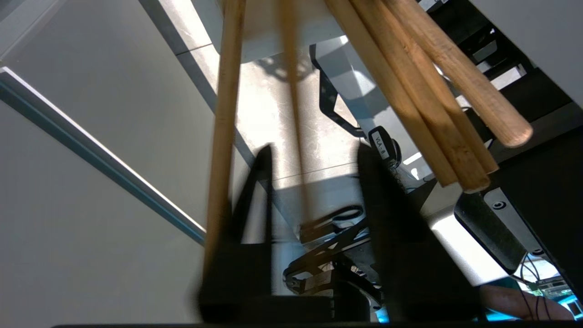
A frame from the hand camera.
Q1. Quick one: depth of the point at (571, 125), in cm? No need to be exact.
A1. Looks like 25 cm.

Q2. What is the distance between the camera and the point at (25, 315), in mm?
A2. Approximately 265 mm.

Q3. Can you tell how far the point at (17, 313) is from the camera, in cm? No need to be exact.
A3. Approximately 26 cm.

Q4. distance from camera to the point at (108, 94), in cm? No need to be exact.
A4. About 42 cm from the camera.

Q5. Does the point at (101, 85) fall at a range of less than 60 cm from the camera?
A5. Yes.

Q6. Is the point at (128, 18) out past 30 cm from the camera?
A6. Yes.

